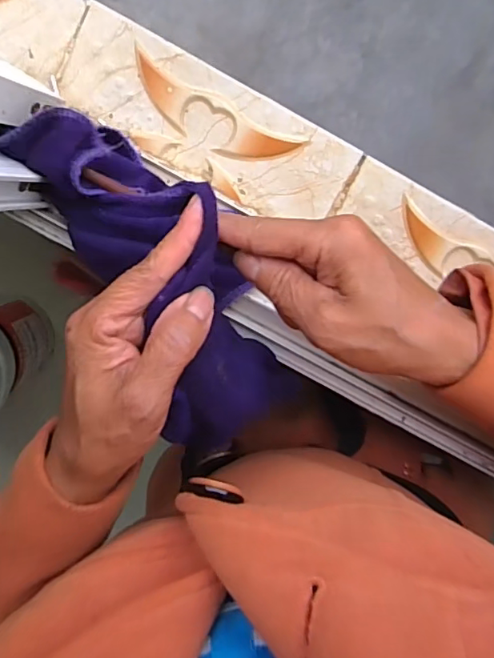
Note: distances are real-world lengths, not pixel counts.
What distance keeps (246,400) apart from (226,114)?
0.183m

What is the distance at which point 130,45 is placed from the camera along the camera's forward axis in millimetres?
321

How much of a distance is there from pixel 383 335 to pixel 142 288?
11.2 cm

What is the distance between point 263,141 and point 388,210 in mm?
95

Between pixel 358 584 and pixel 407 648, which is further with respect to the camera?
pixel 358 584

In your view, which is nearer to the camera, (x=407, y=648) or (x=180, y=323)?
(x=407, y=648)

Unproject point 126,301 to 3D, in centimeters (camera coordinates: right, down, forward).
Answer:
(-5.6, -1.4, 24.8)

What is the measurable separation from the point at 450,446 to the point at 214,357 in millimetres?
198

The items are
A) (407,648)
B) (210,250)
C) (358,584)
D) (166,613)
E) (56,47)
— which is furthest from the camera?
(56,47)

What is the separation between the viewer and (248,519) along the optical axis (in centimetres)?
22.7

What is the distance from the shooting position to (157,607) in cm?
22.8

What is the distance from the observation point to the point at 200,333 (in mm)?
250

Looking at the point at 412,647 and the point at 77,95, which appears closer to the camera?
the point at 412,647

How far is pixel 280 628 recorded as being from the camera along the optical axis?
0.653 ft

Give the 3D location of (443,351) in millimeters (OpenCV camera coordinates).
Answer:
(89, 9, 236)

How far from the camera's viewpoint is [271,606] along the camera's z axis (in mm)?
204

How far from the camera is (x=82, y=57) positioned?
1.069ft

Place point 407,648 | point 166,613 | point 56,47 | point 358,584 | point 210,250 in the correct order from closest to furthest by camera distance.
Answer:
point 407,648 < point 358,584 < point 166,613 < point 210,250 < point 56,47

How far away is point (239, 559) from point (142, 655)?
0.050 metres

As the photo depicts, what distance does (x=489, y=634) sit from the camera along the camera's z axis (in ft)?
0.584

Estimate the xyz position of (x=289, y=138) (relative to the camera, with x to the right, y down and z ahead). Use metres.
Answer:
(0.028, -0.125, 0.330)

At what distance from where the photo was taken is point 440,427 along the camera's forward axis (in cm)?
36.5

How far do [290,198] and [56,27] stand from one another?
0.186 metres
